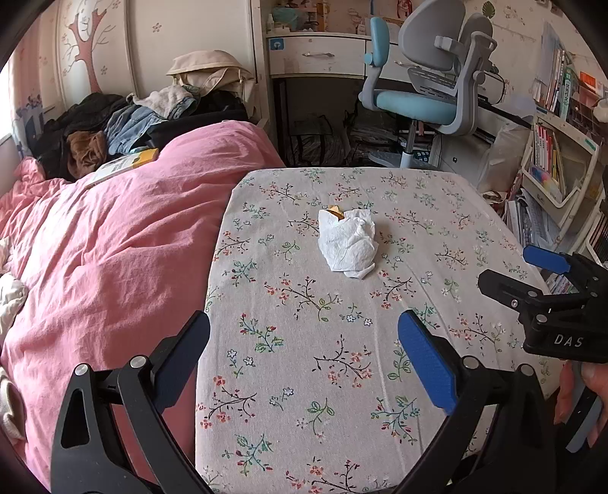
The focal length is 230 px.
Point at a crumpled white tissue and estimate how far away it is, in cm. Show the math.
Position in the image: (348, 241)
Opposite edges: (317, 242), (375, 241)
Size in the image = sqrt((375 - 317)**2 + (242 - 241)**2) = 58 px
Physical size ~ 7.3 cm
Depth = focal length * physical size / size in the image = 230 * 7.3 / 58 = 28.9 cm
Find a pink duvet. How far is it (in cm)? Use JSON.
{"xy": [114, 247], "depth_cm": 25.3}
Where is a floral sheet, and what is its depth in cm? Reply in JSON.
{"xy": [323, 342], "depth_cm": 21.0}
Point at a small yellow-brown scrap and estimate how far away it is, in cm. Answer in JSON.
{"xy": [336, 211], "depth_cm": 33.3}
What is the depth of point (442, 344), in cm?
7.3
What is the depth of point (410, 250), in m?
0.29
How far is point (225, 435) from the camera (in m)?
0.14
